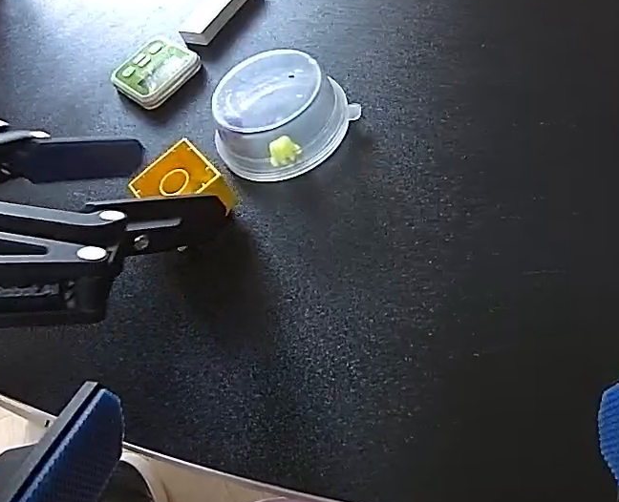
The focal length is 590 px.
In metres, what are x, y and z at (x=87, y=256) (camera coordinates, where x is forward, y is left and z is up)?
(0.151, 0.060, -0.002)

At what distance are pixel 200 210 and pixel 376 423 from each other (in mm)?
95

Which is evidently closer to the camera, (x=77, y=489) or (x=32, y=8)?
(x=77, y=489)

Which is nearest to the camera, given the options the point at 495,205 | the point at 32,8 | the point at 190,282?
the point at 495,205

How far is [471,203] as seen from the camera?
0.210 meters

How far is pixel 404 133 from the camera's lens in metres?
0.236

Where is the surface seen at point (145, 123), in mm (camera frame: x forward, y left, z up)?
(290, 85, 65)

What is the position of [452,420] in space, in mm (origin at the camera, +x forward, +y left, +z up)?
(173, -43, -53)

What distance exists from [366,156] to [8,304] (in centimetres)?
14.9

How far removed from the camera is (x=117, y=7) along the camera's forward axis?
14.66 inches

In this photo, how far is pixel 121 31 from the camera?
1.147ft

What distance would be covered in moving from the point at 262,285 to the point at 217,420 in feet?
0.174

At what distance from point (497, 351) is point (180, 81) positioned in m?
0.209

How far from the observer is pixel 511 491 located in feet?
0.513

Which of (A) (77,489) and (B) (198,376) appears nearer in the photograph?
(A) (77,489)

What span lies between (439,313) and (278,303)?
0.192 feet

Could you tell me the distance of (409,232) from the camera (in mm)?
212

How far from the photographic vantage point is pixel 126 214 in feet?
0.611

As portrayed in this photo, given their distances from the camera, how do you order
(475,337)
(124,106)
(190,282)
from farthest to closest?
1. (124,106)
2. (190,282)
3. (475,337)

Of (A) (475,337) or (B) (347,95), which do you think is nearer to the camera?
(A) (475,337)

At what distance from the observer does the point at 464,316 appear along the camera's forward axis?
0.620 ft

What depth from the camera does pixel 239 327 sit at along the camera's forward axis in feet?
0.696

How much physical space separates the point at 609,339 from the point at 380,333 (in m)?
0.076
